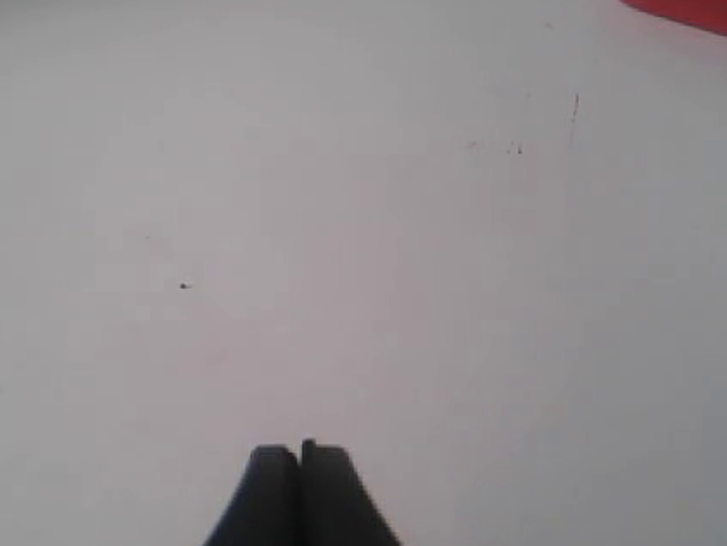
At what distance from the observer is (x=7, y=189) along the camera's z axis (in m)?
0.379

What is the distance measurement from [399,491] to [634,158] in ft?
0.630

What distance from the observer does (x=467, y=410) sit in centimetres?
28.5

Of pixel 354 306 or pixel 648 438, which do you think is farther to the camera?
pixel 354 306

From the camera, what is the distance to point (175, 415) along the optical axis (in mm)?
288

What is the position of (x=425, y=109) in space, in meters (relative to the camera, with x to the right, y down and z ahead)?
(0.029, -0.077, 0.408)

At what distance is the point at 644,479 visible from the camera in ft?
0.866

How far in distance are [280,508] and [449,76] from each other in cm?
35.5

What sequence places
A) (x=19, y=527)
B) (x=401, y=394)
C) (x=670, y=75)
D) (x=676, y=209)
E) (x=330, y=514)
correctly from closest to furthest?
(x=330, y=514), (x=19, y=527), (x=401, y=394), (x=676, y=209), (x=670, y=75)

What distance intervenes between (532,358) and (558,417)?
26 millimetres

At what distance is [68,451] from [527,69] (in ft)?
0.920

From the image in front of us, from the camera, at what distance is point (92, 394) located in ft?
0.973

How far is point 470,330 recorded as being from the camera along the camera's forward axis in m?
0.310

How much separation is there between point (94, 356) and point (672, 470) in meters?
0.199

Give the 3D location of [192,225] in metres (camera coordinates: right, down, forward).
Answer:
(-0.073, -0.020, 0.358)

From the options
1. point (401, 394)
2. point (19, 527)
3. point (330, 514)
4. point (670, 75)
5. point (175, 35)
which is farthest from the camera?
point (175, 35)

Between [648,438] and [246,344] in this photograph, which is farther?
[246,344]

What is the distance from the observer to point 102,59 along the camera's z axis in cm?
44.9

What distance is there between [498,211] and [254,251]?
101 mm

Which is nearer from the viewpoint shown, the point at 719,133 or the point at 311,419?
the point at 311,419

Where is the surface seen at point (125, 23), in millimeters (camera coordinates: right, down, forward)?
(-135, -142, 475)

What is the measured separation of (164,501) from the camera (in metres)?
0.263

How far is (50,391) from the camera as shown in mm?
298
